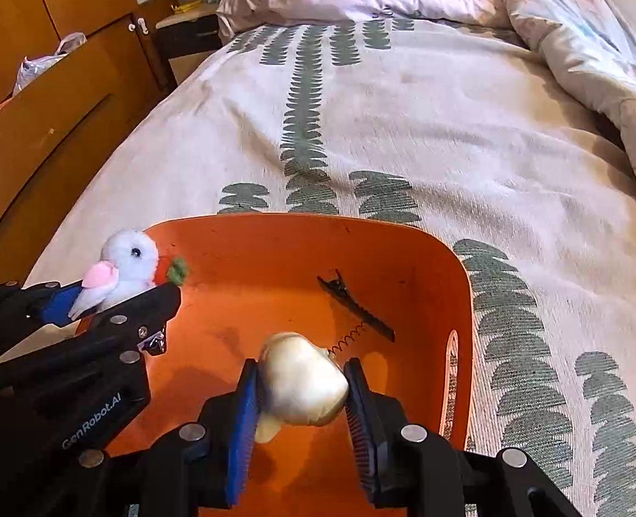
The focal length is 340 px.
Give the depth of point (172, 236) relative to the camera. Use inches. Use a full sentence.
Point (172, 236) appears at a camera distance of 8 inches.

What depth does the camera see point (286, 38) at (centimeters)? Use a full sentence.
Point (286, 38) has a depth from the camera of 59 centimeters.

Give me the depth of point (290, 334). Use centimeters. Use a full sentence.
The distance between the lens and point (290, 334) is 11 centimeters.

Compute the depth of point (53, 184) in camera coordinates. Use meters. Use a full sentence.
The depth of point (53, 184) is 0.76 meters.

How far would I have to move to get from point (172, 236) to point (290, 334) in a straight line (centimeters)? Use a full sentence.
The distance of point (172, 236) from point (290, 334) is about 13 centimeters.

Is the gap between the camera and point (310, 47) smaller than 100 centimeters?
yes

